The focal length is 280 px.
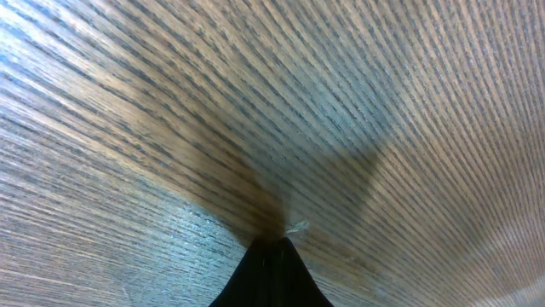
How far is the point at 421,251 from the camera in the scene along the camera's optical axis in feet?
0.424

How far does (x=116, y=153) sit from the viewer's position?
0.064 meters

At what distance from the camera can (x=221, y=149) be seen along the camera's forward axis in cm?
7.1

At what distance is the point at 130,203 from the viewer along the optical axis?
72 millimetres

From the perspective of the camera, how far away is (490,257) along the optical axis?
157 mm

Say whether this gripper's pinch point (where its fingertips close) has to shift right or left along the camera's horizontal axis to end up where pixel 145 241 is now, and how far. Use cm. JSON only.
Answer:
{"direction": "left", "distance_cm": 3.7}

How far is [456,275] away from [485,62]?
130mm

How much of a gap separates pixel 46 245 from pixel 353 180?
89 millimetres

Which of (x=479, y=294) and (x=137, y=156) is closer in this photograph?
(x=137, y=156)

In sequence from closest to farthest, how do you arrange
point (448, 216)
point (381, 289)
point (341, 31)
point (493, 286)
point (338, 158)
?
point (341, 31) < point (338, 158) < point (448, 216) < point (381, 289) < point (493, 286)

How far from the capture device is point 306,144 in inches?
3.04

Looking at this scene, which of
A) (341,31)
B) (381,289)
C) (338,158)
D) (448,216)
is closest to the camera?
(341,31)

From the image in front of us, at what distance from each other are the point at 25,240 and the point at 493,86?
13.9 centimetres

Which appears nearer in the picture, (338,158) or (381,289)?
(338,158)

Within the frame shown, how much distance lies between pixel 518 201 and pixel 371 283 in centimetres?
7.9

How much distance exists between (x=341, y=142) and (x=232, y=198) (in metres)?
0.035

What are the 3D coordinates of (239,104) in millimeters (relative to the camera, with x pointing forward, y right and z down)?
(66, -8, -12)

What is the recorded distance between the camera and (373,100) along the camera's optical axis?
0.076m

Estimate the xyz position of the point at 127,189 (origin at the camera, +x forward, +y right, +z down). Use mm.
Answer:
(70, -37, 9)

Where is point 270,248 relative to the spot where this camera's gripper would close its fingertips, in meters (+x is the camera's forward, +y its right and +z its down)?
(0.001, 0.000, -0.001)

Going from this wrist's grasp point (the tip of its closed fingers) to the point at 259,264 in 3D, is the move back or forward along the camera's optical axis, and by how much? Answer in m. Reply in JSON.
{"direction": "back", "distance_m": 0.022}

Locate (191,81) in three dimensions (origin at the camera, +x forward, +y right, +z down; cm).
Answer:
(6.0, -1.8, -1.6)

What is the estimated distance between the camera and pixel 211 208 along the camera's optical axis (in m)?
0.081

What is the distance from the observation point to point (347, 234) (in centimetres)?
10.6

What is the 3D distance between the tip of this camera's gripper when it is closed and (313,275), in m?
0.031

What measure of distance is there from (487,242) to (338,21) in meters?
0.150
